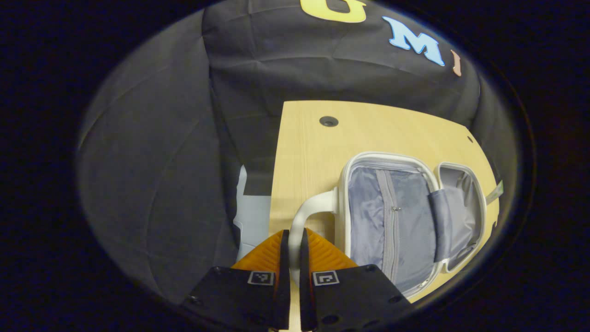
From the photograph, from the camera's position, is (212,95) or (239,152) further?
(239,152)

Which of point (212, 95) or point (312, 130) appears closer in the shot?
point (312, 130)

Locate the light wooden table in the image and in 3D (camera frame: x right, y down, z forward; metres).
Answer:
(313, 152), at (0.051, -0.056, 0.406)

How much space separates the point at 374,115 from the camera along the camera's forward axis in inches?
20.02

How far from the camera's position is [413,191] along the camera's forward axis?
10.56 inches

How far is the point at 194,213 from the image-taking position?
1.908 ft

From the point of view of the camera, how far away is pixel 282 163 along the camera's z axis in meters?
0.388

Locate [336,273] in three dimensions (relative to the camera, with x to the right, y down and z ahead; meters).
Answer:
(0.023, 0.067, 0.062)

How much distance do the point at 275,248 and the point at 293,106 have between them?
56.6 centimetres

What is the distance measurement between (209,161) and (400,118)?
3.339ft

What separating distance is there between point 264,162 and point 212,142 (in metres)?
0.463

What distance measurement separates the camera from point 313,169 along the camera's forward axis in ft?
1.218

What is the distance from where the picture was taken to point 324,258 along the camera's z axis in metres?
0.087

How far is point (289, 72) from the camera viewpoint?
60.0 centimetres

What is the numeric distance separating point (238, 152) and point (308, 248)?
110.2 cm

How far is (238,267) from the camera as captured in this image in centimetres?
7.0

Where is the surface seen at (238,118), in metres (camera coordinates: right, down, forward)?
(-0.368, -0.378, 0.845)

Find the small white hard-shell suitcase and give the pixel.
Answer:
(392, 221)

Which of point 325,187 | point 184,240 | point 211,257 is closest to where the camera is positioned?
point 325,187
